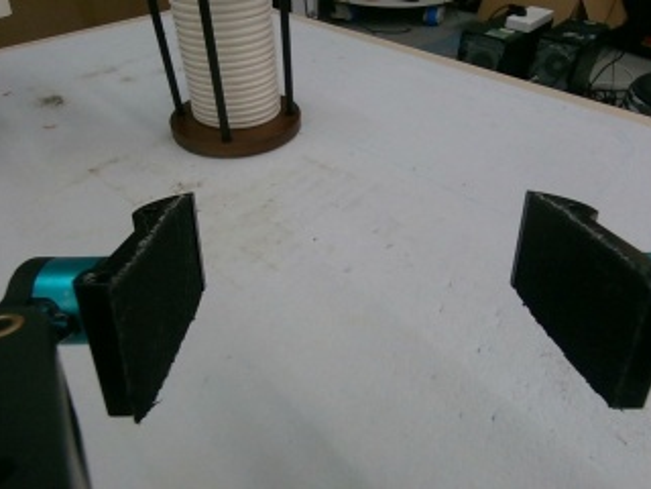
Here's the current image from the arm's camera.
Q: Judging by depth only, is the spot at pixel (454,149) nearer to the viewer than the spot at pixel (228,379)?
Options: Yes | No
A: No
Q: Judging by depth only, is the spot at pixel (464,339) nearer to the viewer than the spot at pixel (334,161)?
Options: No | Yes
A: Yes
Q: Judging by depth only, is the spot at pixel (194,286) nearer to the viewer than the spot at pixel (540,353)?
Options: No | Yes
A: Yes
Q: How much distance separates the camera from the spot at pixel (135,37)?
Options: 263 mm | 539 mm
A: 539 mm
Q: How far is the spot at pixel (194,286) to the spot at pixel (228,379)?
Options: 65 mm | 103 mm
A: 103 mm
Q: Measure how far the spot at pixel (334,161) and the spot at pixel (464,339) are from each other.
Options: 58 mm | 83 mm | 170 mm | 119 mm
A: 170 mm
Q: I want to know how far the spot at pixel (454,149) is from the spot at pixel (135,37).
Options: 787 mm | 2673 mm | 1450 mm | 427 mm
A: 427 mm
